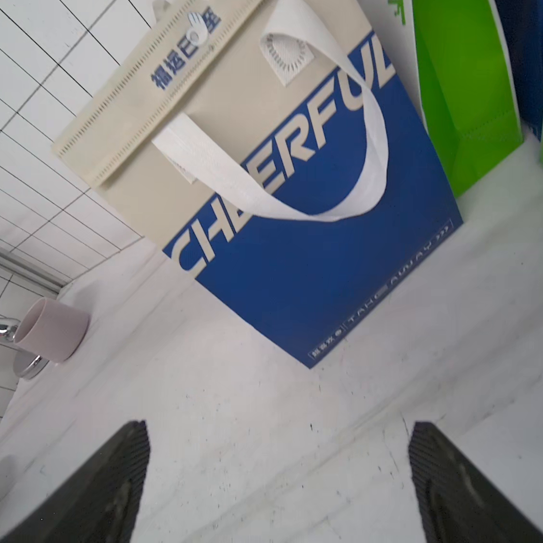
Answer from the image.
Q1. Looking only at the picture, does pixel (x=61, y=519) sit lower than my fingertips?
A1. Yes.

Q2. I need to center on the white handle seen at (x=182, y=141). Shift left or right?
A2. Left.

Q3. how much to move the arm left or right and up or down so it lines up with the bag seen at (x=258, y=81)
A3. 1.5 centimetres left, 8.8 centimetres up.

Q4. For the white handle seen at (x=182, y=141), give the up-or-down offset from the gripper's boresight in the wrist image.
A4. 5.8 centimetres up.

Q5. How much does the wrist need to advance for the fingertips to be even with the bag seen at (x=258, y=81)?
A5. ~16.3 centimetres.

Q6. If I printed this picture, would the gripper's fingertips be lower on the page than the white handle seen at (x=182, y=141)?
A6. Yes.

